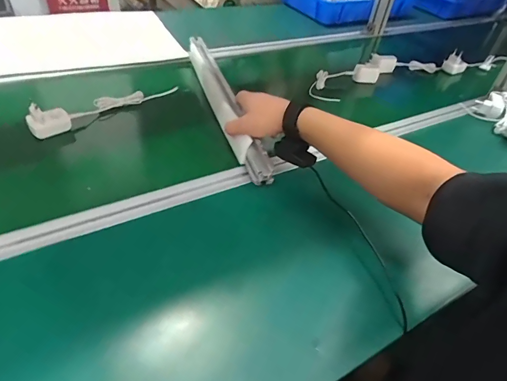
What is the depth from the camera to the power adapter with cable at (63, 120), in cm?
68.3
